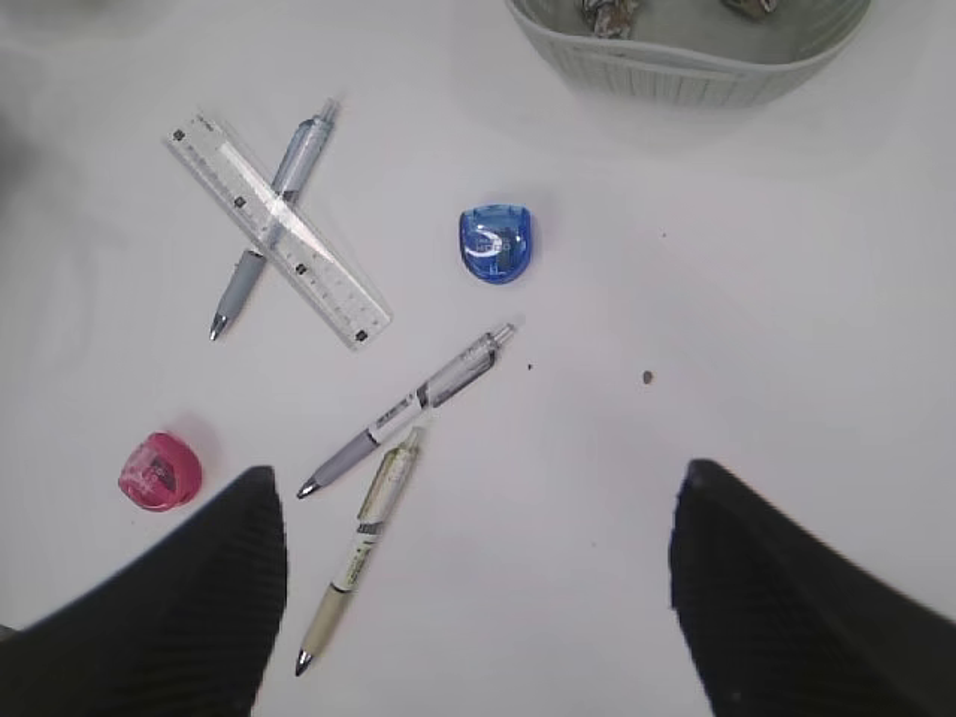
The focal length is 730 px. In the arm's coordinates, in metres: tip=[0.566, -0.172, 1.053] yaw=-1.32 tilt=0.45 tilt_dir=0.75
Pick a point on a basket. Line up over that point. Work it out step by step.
Basket: at (692, 53)
Spot straight below the gripper: (577, 360)
Error right in the image ≈ 0.048 m
Error up in the image ≈ 0.124 m
Image right, in the arm's axes = (cos(yaw), sin(yaw)) = (cos(-1.32), sin(-1.32)) = (0.248, -0.969)
Image up, in the arm's axes = (-sin(yaw), cos(yaw)) = (0.969, 0.248)
Move = error right · image right + error up · image up = 0.048 · (0.248, -0.969) + 0.124 · (0.969, 0.248) = (0.132, -0.016) m
Target = tip + move = (0.566, -0.172) + (0.132, -0.016) = (0.698, -0.188) m
Distance to move = √(0.132² + (-0.016)²) = 0.133 m
Lined up to begin with (within 0.02 m)? 0.133 ≥ 0.02, so no
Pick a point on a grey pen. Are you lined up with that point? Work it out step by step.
Grey pen: at (314, 133)
Spot straight below the gripper: (577, 360)
Error right in the image ≈ -0.145 m
Error up in the image ≈ 0.124 m
Image right, in the arm's axes = (cos(yaw), sin(yaw)) = (cos(-1.32), sin(-1.32)) = (0.248, -0.969)
Image up, in the arm's axes = (-sin(yaw), cos(yaw)) = (0.969, 0.248)
Move = error right · image right + error up · image up = -0.145 · (0.248, -0.969) + 0.124 · (0.969, 0.248) = (0.084, 0.171) m
Target = tip + move = (0.566, -0.172) + (0.084, 0.171) = (0.650, -0.001) m
Distance to move = √(0.084² + 0.171²) = 0.191 m
Lined up (within 0.02 m)? 0.191 ≥ 0.02, so no
